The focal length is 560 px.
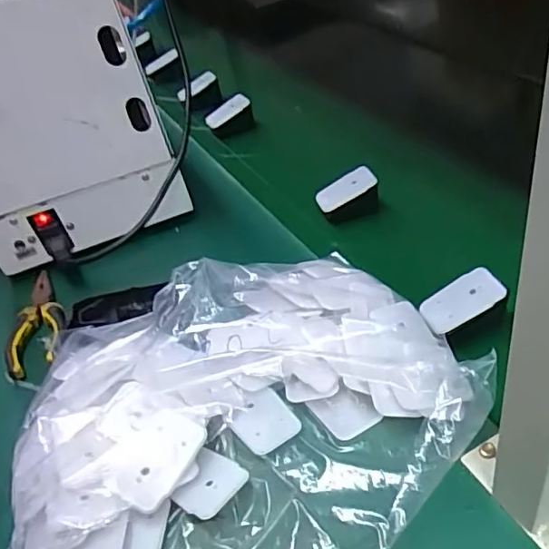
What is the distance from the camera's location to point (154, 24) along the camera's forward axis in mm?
1174

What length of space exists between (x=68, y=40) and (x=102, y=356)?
0.944 ft

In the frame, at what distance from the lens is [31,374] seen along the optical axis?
1.755 feet

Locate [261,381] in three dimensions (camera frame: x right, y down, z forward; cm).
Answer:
(-0.7, 8.8, 44.4)

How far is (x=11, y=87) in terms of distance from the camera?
576 mm

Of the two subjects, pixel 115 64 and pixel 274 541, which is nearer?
pixel 274 541

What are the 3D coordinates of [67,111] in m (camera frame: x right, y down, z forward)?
(-0.189, -0.149, 0.593)

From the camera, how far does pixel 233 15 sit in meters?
1.68

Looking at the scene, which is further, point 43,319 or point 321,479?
point 43,319

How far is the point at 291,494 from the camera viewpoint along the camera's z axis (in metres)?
0.36

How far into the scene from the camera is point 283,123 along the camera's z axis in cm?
90.8

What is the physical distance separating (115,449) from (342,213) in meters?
0.36

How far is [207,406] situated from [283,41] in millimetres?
1612

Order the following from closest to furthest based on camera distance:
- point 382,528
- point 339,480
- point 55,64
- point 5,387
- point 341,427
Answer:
1. point 382,528
2. point 339,480
3. point 341,427
4. point 5,387
5. point 55,64

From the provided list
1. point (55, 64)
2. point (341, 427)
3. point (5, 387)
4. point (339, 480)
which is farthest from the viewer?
point (55, 64)

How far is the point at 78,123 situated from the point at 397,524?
0.48 m

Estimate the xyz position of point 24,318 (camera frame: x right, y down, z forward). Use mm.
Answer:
(-233, 49, 579)

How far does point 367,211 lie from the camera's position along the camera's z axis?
64.7cm

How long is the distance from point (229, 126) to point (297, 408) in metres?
0.57

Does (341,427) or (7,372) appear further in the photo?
(7,372)

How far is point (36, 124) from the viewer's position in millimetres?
595

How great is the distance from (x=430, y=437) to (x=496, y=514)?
66mm

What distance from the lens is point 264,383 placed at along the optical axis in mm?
444
